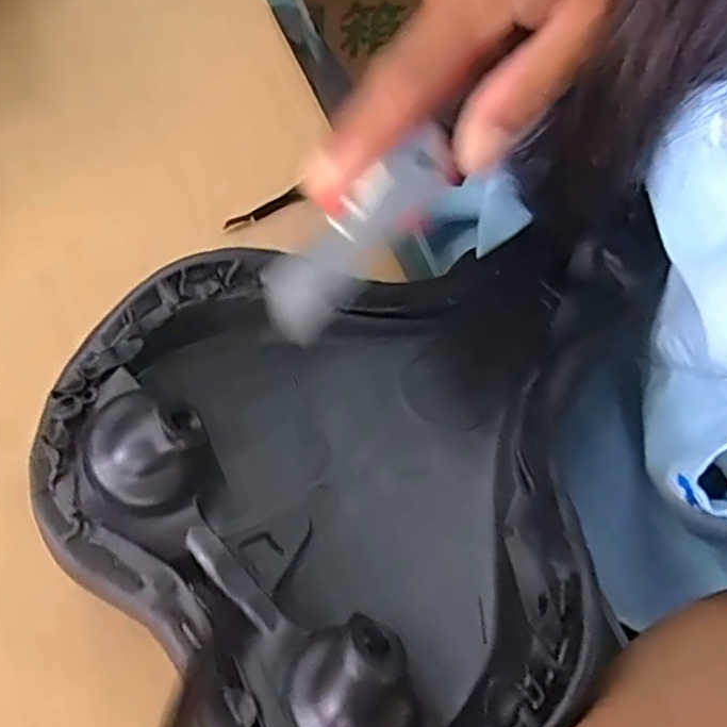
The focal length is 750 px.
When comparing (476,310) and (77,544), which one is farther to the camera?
(476,310)

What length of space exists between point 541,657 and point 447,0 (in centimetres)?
18.6

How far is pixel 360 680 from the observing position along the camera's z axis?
7.42 inches

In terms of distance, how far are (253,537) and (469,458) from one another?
0.073 meters

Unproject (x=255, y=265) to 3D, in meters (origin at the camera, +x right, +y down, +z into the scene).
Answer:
(-0.034, -0.031, 0.233)

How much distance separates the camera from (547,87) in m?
0.227

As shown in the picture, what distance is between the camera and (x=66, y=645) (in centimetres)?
25.0

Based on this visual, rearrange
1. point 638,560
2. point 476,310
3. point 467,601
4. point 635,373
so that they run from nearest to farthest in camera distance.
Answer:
point 467,601
point 476,310
point 635,373
point 638,560

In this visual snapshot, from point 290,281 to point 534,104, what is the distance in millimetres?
94

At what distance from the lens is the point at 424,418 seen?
248mm

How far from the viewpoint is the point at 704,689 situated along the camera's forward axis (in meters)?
0.202

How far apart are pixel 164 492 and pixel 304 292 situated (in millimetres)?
76

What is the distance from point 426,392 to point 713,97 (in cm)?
12.0

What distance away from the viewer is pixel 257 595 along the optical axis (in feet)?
0.710

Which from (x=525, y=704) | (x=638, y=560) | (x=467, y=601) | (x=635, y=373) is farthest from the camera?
(x=638, y=560)

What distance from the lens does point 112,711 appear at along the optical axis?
0.797ft

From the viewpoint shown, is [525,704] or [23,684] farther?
[23,684]

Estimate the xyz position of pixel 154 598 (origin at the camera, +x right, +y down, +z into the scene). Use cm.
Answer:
(-5.9, 6.7, 21.4)

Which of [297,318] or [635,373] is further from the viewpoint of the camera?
[635,373]

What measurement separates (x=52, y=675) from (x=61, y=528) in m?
0.065

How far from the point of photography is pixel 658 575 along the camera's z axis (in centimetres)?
33.4

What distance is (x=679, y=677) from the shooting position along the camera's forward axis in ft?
0.671

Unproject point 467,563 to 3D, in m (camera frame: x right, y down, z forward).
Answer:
(0.032, 0.061, 0.232)
